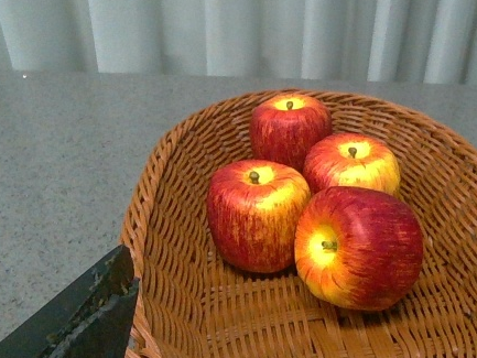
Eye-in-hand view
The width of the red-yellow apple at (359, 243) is 69 millimeters.
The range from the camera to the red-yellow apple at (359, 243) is 220 millimeters.
